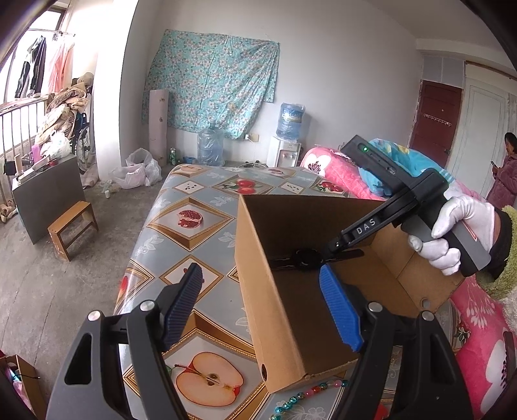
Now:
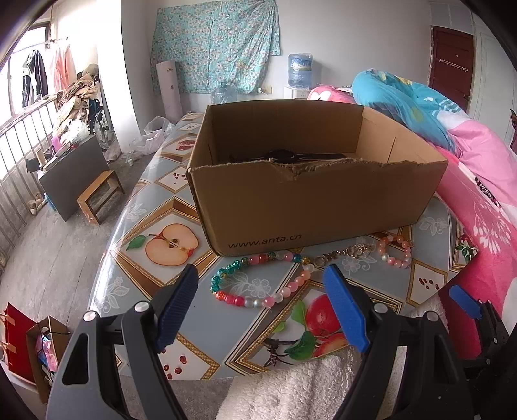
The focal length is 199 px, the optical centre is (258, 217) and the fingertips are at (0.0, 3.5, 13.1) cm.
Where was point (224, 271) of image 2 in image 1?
[284, 409]
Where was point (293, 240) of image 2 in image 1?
[339, 368]
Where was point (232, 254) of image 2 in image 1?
[288, 391]
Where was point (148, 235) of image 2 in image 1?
[175, 365]
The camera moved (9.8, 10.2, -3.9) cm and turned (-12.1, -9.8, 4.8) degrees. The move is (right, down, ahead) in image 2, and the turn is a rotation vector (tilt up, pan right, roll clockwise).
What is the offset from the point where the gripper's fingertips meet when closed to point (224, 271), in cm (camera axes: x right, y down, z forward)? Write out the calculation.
In image 1: (284, 409)
Lens distortion: too large to triangulate
Estimated depth ≈ 19.3 cm
Right of the camera ≈ -3.4 cm
Down from the camera ≈ 5.4 cm
From the fingertips = (right, down, depth) − fingertips = (-3.4, 5.4, 19.3) − (0.0, 3.5, 13.1) = (-3.4, 1.9, 6.2) cm
Would the fingertips close on that exact spot? no
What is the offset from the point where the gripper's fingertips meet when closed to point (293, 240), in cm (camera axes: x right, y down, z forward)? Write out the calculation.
In image 1: (339, 368)
Lens distortion: too large to triangulate
Estimated depth ≈ 20.5 cm
Right of the camera = (x − centre x) × depth ÷ focal length = (293 − 258) × 20.5 ÷ 199 = 3.6 cm
Down from the camera = (y − centre y) × depth ÷ focal length = (240 − 217) × 20.5 ÷ 199 = 2.4 cm
From the fingertips = (right, down, depth) − fingertips = (3.6, 2.4, 20.5) − (0.0, 3.5, 13.1) = (3.6, -1.1, 7.4) cm
Would the fingertips close on that exact spot? no
